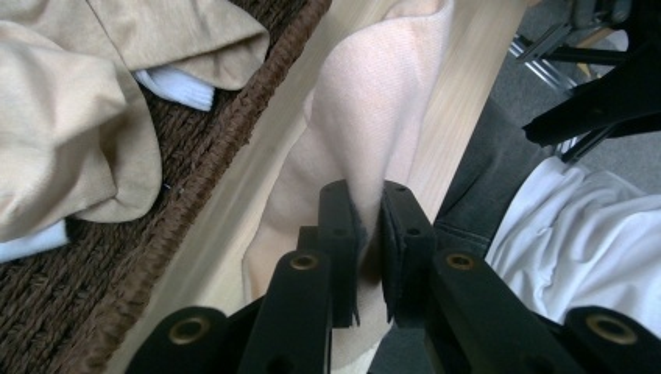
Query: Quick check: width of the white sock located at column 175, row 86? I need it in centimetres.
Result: 2
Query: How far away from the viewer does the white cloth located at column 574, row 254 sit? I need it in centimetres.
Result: 32
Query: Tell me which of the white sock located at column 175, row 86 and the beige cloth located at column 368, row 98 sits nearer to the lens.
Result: beige cloth
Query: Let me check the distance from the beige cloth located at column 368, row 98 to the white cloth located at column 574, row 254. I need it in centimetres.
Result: 33
